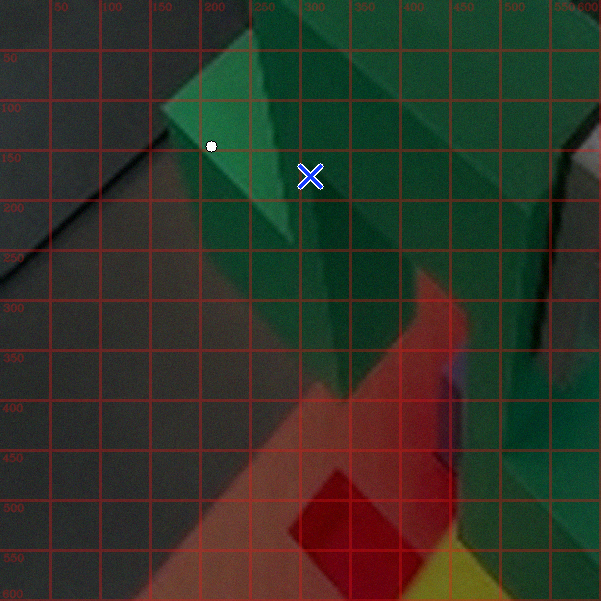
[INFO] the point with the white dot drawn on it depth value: 19.8 cm.
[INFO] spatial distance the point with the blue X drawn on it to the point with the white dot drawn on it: 4.8 cm.
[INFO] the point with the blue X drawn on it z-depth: 15.9 cm.
